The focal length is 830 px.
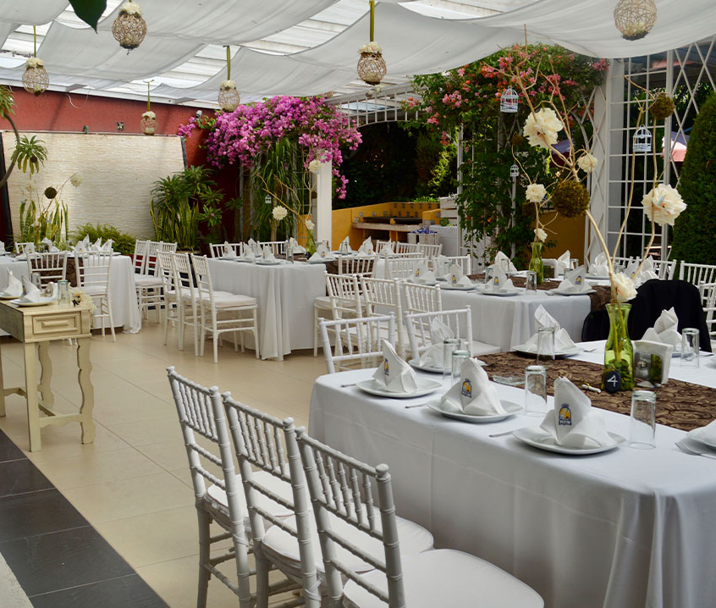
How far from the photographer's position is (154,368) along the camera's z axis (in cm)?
762

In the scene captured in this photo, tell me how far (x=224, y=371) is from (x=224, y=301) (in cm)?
85

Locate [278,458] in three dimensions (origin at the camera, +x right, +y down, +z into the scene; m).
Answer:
(-0.22, 0.43, 2.29)

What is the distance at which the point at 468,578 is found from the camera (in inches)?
86.6

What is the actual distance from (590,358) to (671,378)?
1.43 feet

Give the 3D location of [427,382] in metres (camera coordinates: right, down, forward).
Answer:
(0.26, 0.29, 3.04)

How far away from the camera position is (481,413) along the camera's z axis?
8.50 feet

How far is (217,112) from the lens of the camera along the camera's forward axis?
1425cm

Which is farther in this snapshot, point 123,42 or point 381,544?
point 123,42

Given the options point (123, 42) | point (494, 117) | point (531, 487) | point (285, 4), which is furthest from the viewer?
point (494, 117)

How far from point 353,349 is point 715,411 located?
17.8 feet

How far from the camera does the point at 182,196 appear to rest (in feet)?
43.8

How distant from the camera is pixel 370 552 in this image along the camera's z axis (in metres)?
2.37

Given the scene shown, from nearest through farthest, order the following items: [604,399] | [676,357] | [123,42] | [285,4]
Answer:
[604,399]
[676,357]
[123,42]
[285,4]

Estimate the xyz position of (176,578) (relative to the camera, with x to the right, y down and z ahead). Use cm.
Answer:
(-75, 114, 343)

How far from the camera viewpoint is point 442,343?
327 cm

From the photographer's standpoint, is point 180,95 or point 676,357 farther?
point 180,95

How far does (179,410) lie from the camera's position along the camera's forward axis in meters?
2.70

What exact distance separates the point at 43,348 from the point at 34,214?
697 centimetres

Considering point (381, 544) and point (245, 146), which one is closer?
point (381, 544)

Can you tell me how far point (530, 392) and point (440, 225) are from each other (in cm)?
1305

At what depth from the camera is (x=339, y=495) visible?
2168 mm

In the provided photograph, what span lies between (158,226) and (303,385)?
7342 millimetres
